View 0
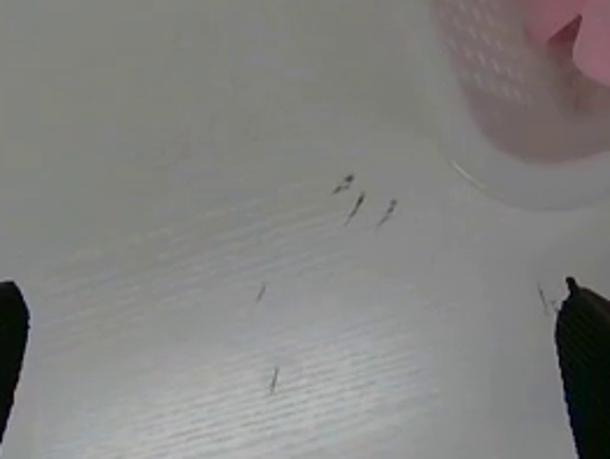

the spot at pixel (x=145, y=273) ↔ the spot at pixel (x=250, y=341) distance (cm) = 5.8
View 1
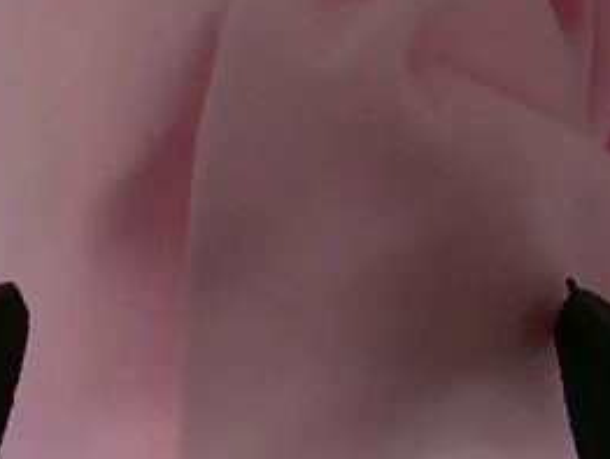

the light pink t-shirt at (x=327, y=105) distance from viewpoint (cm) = 14.7
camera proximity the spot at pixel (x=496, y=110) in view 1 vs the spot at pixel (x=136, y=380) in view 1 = spot at pixel (x=496, y=110) in view 1
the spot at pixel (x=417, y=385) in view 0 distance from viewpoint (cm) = 37.2
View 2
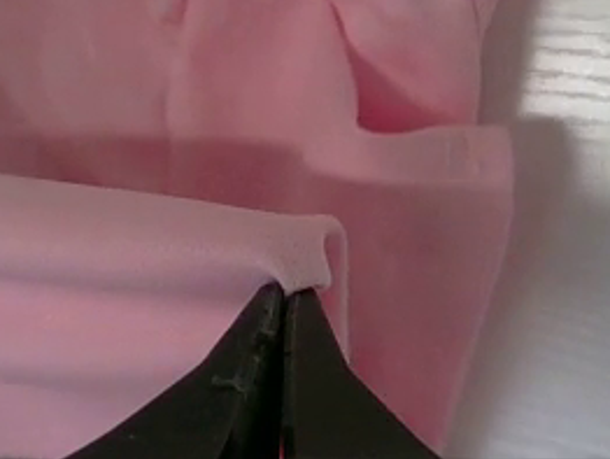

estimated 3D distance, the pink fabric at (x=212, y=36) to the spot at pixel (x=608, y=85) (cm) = 10.3
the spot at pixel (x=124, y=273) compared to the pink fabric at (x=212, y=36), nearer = spot at pixel (x=124, y=273)
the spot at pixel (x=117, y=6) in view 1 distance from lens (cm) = 16.1
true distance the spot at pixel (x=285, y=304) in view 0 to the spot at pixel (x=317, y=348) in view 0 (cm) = 2.3
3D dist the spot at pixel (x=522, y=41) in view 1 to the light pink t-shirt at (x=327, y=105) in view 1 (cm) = 4.2
